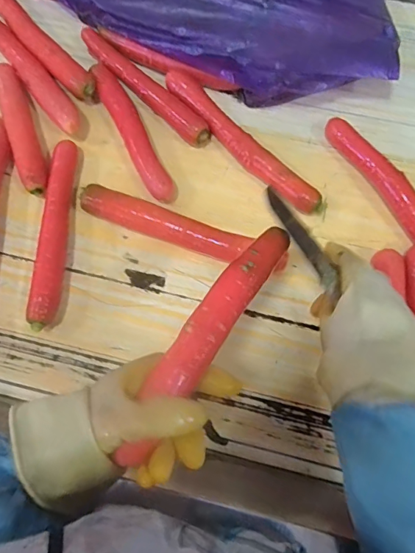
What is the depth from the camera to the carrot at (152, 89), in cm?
58.6
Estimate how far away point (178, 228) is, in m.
0.506
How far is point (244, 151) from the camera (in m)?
0.543
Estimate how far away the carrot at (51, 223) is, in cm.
53.4
